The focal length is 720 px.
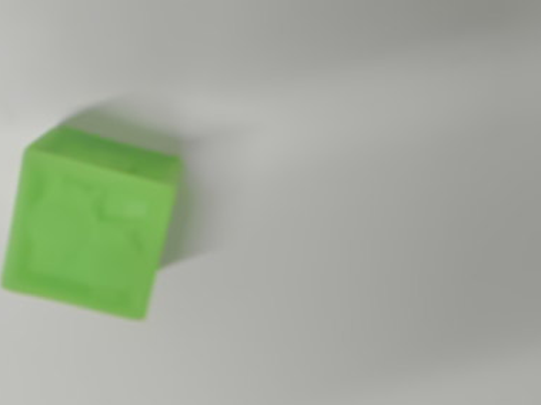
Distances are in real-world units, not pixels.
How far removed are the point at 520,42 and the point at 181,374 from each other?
8.02 inches

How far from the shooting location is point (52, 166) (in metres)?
0.252

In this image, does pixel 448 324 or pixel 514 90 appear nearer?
pixel 514 90

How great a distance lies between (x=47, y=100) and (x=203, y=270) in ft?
0.321

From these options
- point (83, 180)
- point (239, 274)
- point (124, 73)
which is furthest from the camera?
point (239, 274)

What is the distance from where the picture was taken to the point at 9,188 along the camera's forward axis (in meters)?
0.305

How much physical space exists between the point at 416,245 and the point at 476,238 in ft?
0.086

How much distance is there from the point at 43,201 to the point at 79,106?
0.060 metres

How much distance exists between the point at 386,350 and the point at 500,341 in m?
0.052

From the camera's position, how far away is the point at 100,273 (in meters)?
0.262

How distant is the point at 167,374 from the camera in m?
0.330

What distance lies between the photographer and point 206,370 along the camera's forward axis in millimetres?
330

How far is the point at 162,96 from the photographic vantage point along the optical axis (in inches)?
11.87

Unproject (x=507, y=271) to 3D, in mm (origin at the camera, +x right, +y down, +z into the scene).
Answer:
(105, 31, 329)

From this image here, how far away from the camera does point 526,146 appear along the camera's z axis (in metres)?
0.317

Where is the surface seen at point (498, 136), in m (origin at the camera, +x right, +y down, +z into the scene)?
(0.096, -0.027, 0.315)

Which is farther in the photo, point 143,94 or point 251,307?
point 251,307

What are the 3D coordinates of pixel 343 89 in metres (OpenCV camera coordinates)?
(0.030, -0.047, 0.306)

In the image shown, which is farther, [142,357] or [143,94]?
[142,357]

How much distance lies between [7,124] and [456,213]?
195mm

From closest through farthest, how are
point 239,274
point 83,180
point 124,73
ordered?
point 83,180, point 124,73, point 239,274

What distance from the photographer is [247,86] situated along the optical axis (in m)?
0.303

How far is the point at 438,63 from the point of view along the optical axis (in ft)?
1.005
